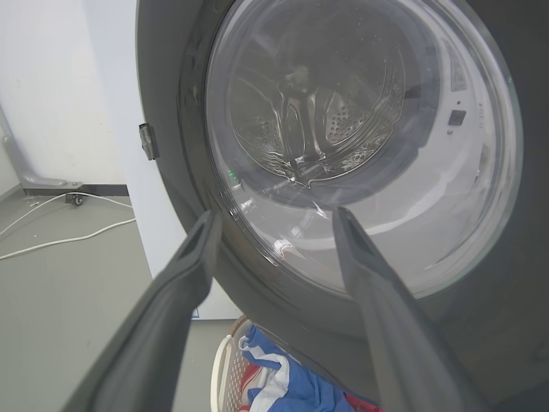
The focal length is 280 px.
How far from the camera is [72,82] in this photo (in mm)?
894

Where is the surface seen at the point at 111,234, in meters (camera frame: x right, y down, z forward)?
(-0.533, 0.093, 0.940)

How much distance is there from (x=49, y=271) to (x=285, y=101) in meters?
0.829

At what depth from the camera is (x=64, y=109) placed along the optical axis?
94.1 cm

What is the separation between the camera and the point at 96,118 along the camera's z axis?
3.151 ft

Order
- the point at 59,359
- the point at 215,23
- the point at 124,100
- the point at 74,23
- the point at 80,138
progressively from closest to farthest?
the point at 215,23
the point at 124,100
the point at 59,359
the point at 74,23
the point at 80,138

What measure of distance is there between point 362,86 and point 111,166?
38.91 inches

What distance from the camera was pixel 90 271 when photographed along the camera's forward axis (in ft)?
2.627

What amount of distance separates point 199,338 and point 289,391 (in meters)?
0.249

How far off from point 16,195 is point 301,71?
121.7 cm

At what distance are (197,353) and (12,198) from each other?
0.980 meters

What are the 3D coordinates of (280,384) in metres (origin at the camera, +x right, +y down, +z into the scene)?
(0.009, 0.294, 0.463)

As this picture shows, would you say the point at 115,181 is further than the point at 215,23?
Yes

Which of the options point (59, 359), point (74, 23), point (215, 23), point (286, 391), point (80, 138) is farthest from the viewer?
point (80, 138)

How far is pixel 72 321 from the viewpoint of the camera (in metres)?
0.665

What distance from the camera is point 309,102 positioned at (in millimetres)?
418

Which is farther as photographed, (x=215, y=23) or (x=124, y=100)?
(x=124, y=100)

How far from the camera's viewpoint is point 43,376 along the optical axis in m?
0.558

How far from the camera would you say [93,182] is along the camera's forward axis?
1.102 metres

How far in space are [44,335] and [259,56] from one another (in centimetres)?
74.4

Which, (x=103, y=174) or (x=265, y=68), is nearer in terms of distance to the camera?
(x=265, y=68)

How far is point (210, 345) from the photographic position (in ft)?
1.996

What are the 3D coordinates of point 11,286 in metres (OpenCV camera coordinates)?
(-0.699, 0.214, 0.753)
